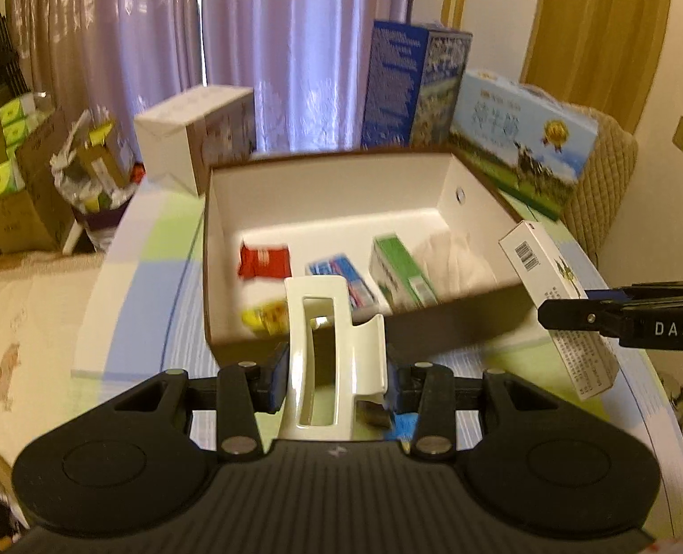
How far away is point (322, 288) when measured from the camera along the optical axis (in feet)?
0.52

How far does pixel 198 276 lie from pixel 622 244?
1.15m

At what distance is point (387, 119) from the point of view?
0.49 m

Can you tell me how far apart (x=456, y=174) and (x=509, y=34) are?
1.540ft

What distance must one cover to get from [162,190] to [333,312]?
496 millimetres

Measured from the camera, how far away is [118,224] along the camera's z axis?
859mm

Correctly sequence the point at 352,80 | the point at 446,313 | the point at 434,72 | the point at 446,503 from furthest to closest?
the point at 352,80
the point at 434,72
the point at 446,313
the point at 446,503

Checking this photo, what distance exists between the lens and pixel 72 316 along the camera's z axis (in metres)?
0.62

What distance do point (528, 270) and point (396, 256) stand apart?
0.19 m

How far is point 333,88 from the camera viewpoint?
129.7 centimetres

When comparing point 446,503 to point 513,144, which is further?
point 513,144

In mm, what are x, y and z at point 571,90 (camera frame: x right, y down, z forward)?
(548, -439, 556)

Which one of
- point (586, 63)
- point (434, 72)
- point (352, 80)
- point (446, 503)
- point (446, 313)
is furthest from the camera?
point (352, 80)

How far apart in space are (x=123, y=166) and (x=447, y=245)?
0.98 metres

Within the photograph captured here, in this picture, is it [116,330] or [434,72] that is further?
[434,72]

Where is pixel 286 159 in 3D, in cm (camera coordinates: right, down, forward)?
(-6.8, -14.4, 38.9)

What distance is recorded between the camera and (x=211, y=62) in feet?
3.56

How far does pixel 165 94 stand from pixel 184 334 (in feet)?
4.37

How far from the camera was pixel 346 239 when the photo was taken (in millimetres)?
463

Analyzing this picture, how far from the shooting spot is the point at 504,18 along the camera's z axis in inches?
20.93

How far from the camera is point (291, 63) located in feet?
3.88

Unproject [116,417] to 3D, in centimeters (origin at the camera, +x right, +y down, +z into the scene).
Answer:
(-5.3, 3.3, 6.0)

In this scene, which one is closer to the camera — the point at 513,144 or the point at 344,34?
the point at 513,144
